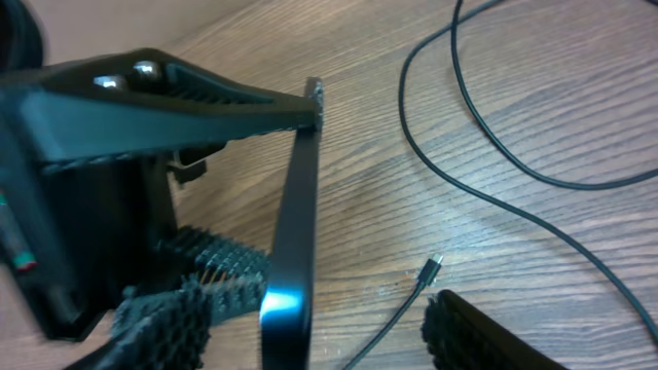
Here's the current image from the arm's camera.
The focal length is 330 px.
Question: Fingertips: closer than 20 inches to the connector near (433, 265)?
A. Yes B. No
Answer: A

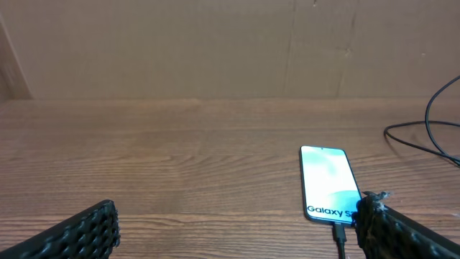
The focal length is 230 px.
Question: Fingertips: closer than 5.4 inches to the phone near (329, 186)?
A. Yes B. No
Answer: B

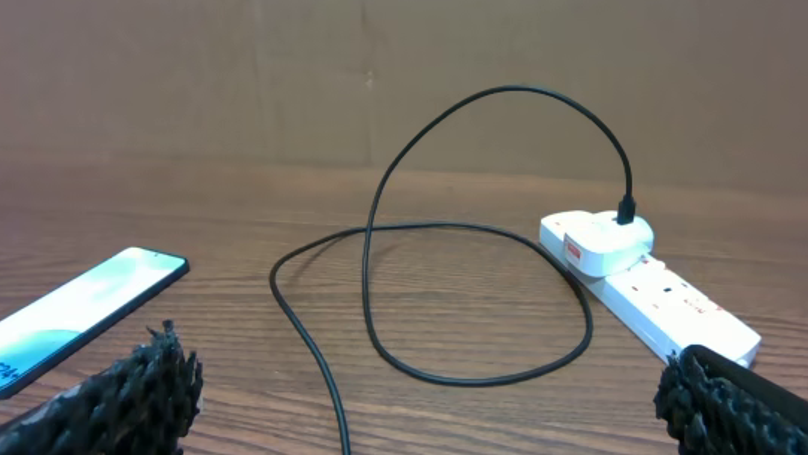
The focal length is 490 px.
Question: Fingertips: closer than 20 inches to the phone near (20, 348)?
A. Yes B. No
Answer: A

